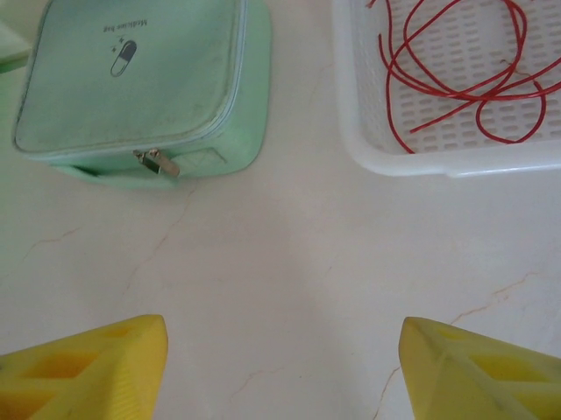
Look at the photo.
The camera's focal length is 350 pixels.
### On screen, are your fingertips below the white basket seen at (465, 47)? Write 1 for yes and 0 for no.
1.

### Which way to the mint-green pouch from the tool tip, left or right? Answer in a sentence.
With the gripper as reference, the mint-green pouch sits to the left.

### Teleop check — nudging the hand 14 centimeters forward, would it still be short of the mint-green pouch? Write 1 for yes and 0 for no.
1

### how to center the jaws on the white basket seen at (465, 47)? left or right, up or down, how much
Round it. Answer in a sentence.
Getting the TCP in line with the white basket takes 17 centimeters to the right and 6 centimeters up.

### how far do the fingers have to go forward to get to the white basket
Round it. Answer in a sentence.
The gripper's remaining advance to be level with the white basket is 29 centimeters.

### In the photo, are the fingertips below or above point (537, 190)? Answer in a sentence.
In the photo, the fingertips are below point (537, 190).

